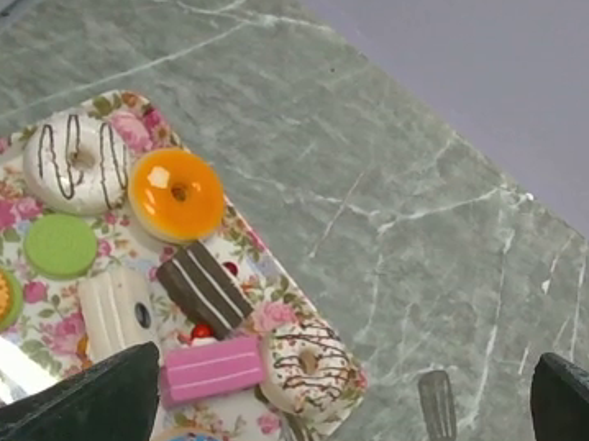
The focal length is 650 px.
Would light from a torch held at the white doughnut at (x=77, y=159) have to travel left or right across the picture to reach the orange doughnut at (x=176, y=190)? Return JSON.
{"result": "right"}
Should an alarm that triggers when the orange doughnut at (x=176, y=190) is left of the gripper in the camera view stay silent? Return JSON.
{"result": "no"}
